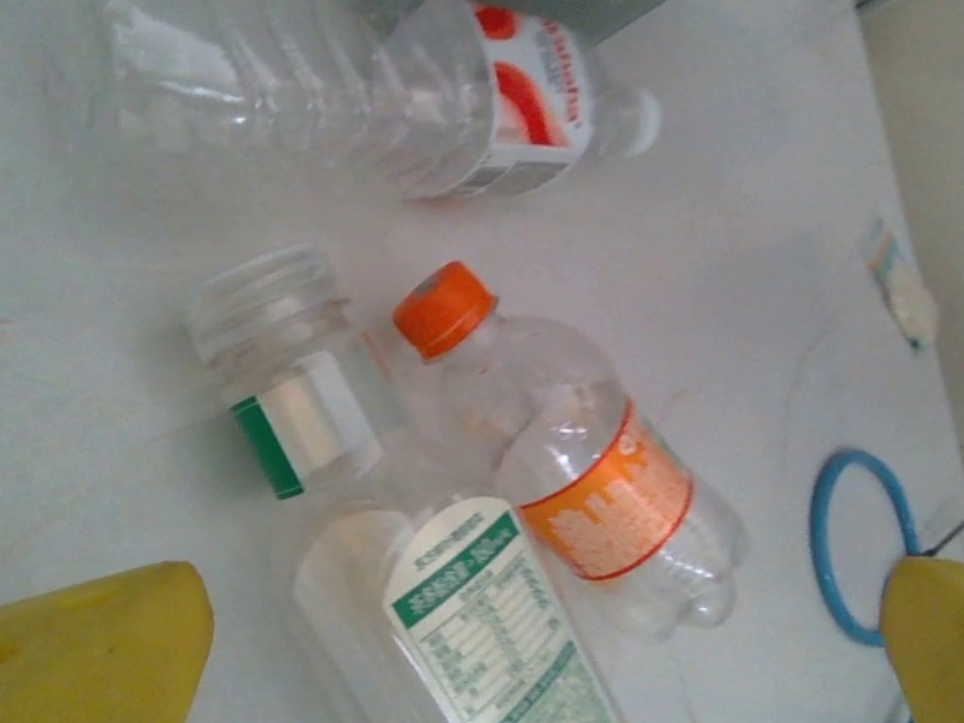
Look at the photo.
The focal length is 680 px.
Query: To crop the orange-cap bottle at pixel (585, 464) out of the photo while keeping the red-label bottle at pixel (499, 97), which edge should you trim from: top or bottom?
Result: bottom
Query: Reading the photo row by row from the top, which of the red-label bottle at pixel (499, 97) or the orange-cap bottle at pixel (585, 464) would you reach first?
Result: the red-label bottle
